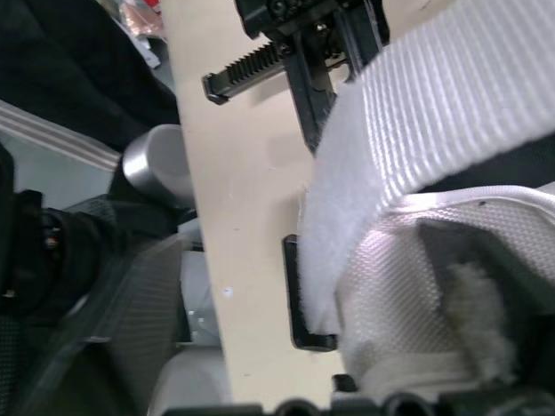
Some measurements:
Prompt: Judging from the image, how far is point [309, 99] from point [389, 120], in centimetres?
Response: 6

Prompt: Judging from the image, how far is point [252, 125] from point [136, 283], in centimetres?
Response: 16

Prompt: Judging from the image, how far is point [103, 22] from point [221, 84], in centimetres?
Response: 69

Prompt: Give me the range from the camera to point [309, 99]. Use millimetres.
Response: 118

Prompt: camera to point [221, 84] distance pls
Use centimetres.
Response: 15

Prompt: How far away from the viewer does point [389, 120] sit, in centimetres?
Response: 7

